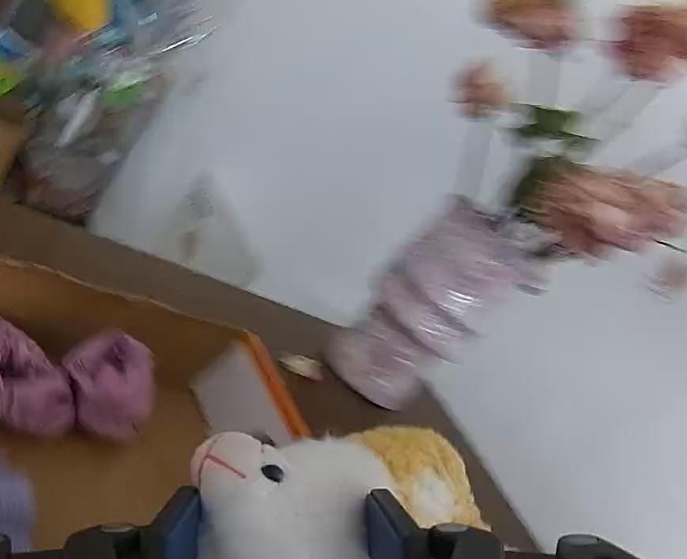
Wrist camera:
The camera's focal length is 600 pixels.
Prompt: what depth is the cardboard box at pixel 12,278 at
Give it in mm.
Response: 309 millimetres

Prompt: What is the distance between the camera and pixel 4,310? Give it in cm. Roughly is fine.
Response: 31 centimetres

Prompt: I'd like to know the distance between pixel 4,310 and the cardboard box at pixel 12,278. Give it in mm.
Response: 21 millimetres

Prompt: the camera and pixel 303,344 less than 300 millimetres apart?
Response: no

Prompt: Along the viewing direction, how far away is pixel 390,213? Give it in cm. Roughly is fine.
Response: 107 centimetres

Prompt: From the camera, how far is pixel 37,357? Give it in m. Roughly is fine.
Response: 0.30 metres

